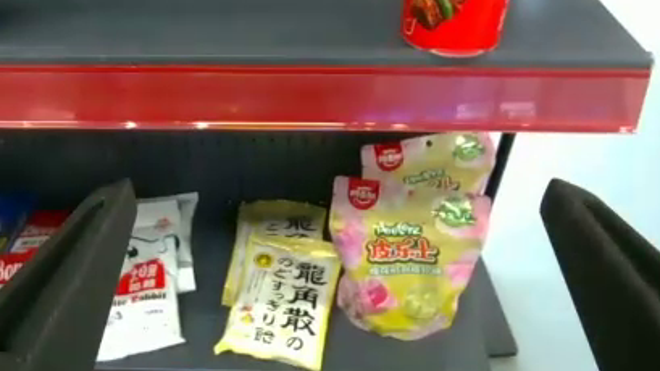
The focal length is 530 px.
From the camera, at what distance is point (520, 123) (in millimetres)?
357

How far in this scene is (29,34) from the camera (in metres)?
0.36

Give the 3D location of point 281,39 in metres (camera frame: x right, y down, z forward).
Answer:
(-0.033, -0.097, 0.360)

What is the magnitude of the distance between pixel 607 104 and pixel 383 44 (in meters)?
0.15

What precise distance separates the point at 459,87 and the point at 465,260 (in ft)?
1.01

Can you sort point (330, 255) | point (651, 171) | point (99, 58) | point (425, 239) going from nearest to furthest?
1. point (99, 58)
2. point (425, 239)
3. point (330, 255)
4. point (651, 171)

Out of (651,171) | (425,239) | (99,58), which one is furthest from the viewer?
(651,171)

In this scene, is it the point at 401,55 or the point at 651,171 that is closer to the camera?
the point at 401,55

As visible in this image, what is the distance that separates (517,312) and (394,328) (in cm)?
72.8

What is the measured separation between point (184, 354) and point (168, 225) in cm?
18.7

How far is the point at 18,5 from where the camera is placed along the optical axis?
39.5 cm

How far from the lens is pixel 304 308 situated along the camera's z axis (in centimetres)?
66.8

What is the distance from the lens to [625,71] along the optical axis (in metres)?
0.35

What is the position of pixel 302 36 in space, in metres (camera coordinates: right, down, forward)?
(-0.019, -0.099, 0.363)

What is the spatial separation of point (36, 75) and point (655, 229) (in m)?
1.64

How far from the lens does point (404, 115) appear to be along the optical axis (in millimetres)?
348

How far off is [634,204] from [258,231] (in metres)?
1.30

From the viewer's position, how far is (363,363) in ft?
2.12

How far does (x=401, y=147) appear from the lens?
25.33 inches

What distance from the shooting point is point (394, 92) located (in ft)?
1.12

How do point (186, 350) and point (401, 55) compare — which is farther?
point (186, 350)

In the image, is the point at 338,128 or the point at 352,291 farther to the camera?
the point at 352,291

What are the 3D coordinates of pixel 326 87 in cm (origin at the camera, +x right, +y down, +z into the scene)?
(-0.2, -6.0, 33.7)
